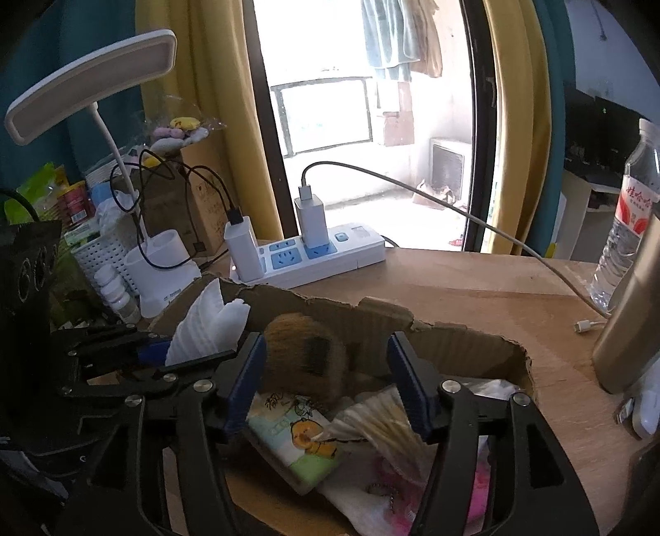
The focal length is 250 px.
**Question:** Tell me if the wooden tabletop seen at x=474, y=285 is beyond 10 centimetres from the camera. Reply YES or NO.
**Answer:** YES

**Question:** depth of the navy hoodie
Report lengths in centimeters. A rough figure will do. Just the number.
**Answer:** No navy hoodie in view

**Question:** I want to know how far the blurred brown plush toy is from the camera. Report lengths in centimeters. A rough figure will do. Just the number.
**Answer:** 15

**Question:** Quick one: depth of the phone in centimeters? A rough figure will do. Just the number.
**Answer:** No phone in view

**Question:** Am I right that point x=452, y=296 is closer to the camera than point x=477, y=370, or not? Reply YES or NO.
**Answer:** NO

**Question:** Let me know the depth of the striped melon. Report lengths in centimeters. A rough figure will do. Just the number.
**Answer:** Not visible

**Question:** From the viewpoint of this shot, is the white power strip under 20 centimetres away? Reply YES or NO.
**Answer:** NO

